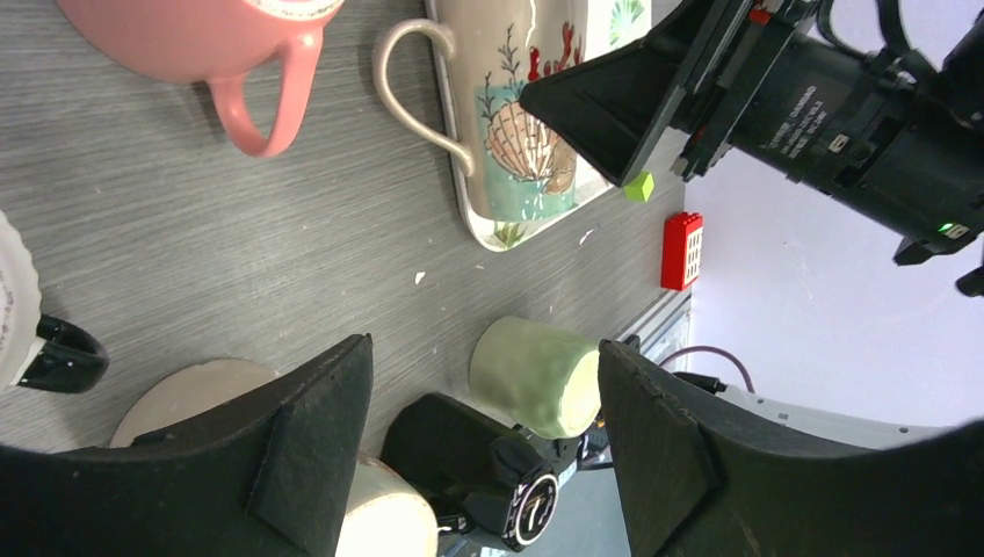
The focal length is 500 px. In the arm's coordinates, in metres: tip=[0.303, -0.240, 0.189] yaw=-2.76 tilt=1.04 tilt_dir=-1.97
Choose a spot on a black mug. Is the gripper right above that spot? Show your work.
Black mug: at (63, 368)
Going straight down, the gripper lands at: (228, 270)
Error right in the image ≈ -0.081 m
Error up in the image ≈ -0.012 m
Image right, in the arm's axes = (cos(yaw), sin(yaw)) = (cos(-2.76), sin(-2.76)) = (-0.928, -0.372)
Image up, in the arm's axes = (-sin(yaw), cos(yaw)) = (0.372, -0.928)
Move = error right × image right + error up × image up = -0.081 × (-0.928, -0.372) + (-0.012) × (0.372, -0.928) = (0.071, 0.041) m
New position = tip + move = (0.303, -0.240) + (0.071, 0.041) = (0.374, -0.199) m
Distance to move = √(0.071² + 0.041²) = 0.082 m
Lined up (within 0.02 m)? 0.082 ≥ 0.02, so no
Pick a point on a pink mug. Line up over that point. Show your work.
Pink mug: at (186, 41)
Going straight down, the gripper lands at: (228, 270)
Error right in the image ≈ -0.035 m
Error up in the image ≈ 0.094 m
Image right, in the arm's axes = (cos(yaw), sin(yaw)) = (cos(-2.76), sin(-2.76)) = (-0.928, -0.372)
Image up, in the arm's axes = (-sin(yaw), cos(yaw)) = (0.372, -0.928)
Move = error right × image right + error up × image up = -0.035 × (-0.928, -0.372) + 0.094 × (0.372, -0.928) = (0.067, -0.074) m
New position = tip + move = (0.303, -0.240) + (0.067, -0.074) = (0.370, -0.314) m
Distance to move = √(0.067² + (-0.074)²) = 0.100 m
Lined up already (within 0.02 m)? 0.100 ≥ 0.02, so no
